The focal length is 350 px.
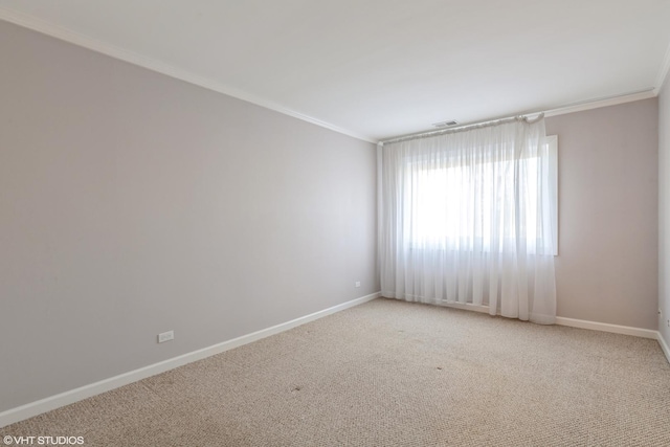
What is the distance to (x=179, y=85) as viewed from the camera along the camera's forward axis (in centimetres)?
319

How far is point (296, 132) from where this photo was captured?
172 inches

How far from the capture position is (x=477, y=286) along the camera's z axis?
15.8 feet

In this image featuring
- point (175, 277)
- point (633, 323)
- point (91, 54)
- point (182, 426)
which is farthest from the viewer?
point (633, 323)

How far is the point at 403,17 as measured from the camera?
235cm

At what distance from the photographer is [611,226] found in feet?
13.0

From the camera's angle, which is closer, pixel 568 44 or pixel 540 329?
pixel 568 44

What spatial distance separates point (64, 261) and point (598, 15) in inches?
160

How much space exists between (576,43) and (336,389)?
10.7 ft

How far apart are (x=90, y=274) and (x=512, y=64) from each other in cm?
386

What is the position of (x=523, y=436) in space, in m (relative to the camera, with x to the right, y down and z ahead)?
(1.13, 1.27, 2.08)

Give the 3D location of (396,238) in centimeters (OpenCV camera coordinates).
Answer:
(98, 24, 558)

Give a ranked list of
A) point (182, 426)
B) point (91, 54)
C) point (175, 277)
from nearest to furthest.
point (182, 426) < point (91, 54) < point (175, 277)

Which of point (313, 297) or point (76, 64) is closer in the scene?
point (76, 64)

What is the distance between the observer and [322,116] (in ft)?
14.9

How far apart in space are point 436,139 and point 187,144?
352cm

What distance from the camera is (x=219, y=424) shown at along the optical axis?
7.34 ft

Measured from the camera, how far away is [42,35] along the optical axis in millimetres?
2422

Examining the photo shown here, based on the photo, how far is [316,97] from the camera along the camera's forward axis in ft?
12.7

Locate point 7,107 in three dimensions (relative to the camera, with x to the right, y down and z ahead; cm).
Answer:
(-214, -76, 228)

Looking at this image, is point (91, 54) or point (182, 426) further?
point (91, 54)

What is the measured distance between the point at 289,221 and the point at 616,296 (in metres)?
3.86

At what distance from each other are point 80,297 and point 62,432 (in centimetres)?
88
